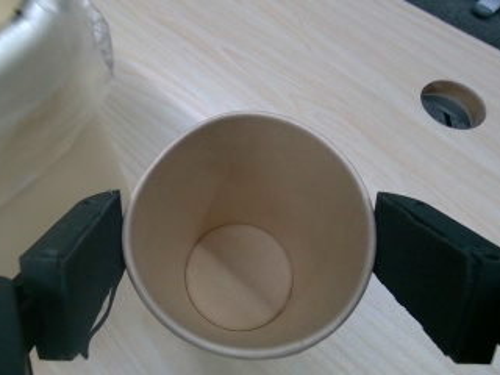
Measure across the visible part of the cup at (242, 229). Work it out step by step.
Real span ~ 6.3 cm
Edges: (158, 158), (344, 317)
Span in the image = sqrt((344 - 158)**2 + (317 - 158)**2) = 245 px
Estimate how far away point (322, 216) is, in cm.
11.6
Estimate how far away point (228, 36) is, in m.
0.297
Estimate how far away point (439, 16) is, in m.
1.210
